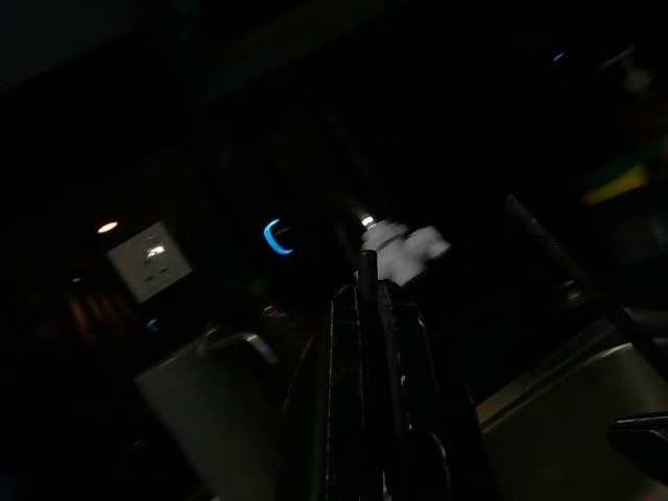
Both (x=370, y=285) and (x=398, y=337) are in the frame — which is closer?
(x=398, y=337)

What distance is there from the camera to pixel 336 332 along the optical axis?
78mm

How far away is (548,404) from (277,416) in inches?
12.21

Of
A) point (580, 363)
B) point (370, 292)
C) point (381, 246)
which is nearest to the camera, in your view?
point (370, 292)

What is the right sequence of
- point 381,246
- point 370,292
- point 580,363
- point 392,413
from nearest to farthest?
point 392,413, point 370,292, point 381,246, point 580,363

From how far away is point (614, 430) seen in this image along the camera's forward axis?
167 millimetres

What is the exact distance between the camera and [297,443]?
62mm

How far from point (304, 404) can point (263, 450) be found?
0.462 meters

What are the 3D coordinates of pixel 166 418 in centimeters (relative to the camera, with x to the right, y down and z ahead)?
(-18.8, 19.5, 46.7)

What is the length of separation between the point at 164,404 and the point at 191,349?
0.222 ft

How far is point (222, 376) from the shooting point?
0.471 m

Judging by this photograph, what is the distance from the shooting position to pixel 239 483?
46.1cm

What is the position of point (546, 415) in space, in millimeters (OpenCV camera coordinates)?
(233, 192, 464)

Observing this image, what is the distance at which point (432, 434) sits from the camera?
0.060m

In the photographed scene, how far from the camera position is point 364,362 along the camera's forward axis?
0.072 metres

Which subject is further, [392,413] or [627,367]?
[627,367]

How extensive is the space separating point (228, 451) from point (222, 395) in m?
0.061

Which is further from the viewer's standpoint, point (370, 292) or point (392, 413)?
point (370, 292)

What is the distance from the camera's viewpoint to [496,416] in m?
0.471

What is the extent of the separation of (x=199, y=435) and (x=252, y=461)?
0.064 m

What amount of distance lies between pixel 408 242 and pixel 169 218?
36.4cm

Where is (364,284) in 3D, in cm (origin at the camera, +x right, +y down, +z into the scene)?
(0.7, 1.0, 9.8)

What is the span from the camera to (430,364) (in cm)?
7.0
